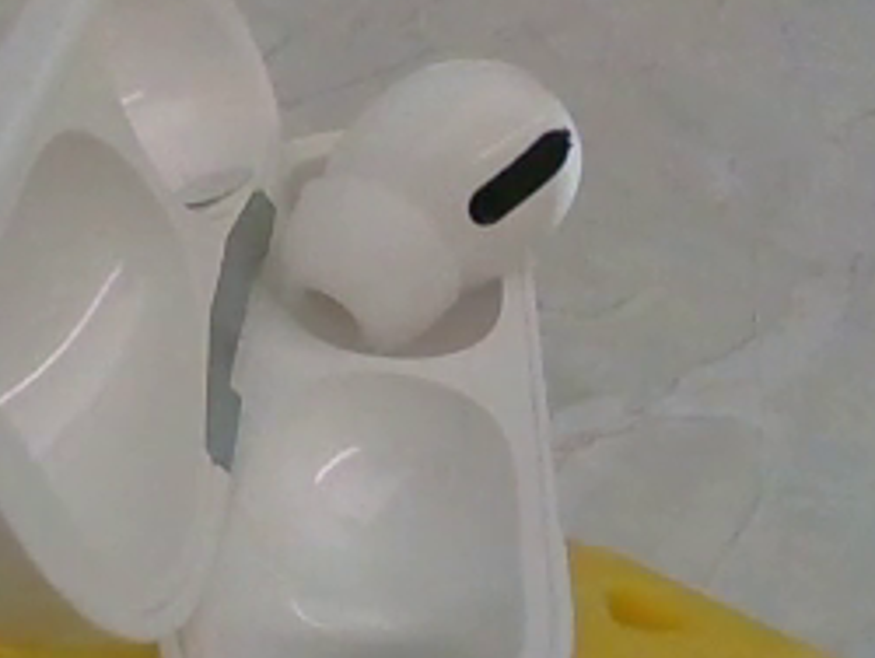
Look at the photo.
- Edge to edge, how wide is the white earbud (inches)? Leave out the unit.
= 0.5
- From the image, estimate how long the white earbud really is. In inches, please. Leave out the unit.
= 0.8
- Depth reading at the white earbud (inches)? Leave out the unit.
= 3.5
